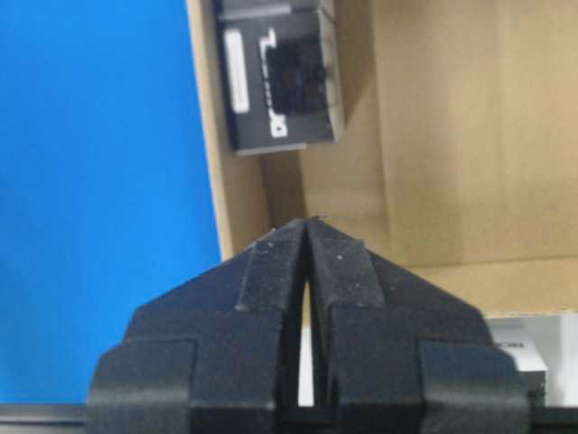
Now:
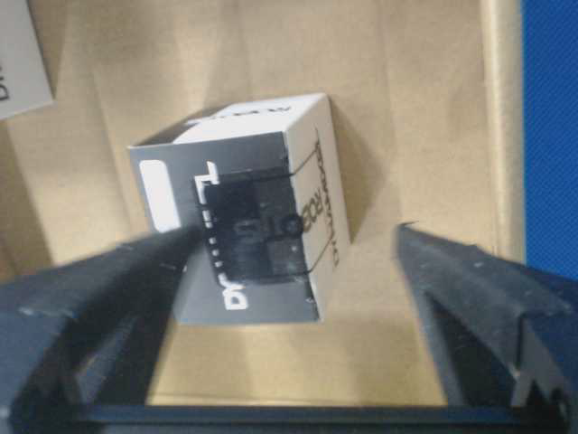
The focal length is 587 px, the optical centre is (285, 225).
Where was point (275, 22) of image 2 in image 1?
out of view
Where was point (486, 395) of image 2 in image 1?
on the gripper
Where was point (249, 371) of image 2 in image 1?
[461, 234]
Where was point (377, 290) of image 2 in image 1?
out of view
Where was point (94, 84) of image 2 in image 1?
out of view
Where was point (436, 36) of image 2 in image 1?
out of view
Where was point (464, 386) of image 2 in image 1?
on the gripper
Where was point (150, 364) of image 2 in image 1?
on the gripper
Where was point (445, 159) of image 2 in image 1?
out of view
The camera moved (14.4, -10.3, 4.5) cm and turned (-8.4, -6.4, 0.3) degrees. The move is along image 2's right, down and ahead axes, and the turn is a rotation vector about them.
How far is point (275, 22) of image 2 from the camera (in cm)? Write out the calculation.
Same point in image 1: out of view, so can't triangulate
Estimated depth ≈ 19.2 cm
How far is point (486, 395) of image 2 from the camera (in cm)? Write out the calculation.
Same point in image 1: it moves with the camera, so can't triangulate
Estimated depth ≈ 12.0 cm
